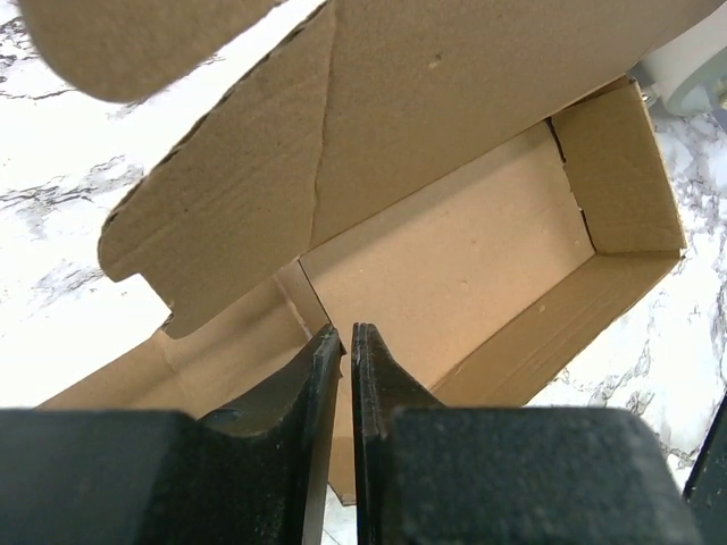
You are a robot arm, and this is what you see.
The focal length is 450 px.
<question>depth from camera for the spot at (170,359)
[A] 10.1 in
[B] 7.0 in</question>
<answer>B</answer>
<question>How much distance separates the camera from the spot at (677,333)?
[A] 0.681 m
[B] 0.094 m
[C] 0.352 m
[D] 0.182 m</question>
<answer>C</answer>
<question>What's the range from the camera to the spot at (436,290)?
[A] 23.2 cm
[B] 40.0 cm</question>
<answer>A</answer>
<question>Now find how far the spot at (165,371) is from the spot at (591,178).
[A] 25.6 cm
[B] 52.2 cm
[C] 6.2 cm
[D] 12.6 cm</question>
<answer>A</answer>
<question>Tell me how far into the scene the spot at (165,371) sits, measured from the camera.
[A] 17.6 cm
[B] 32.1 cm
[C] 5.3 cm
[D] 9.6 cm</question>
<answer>A</answer>
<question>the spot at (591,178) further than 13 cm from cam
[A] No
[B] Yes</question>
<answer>B</answer>
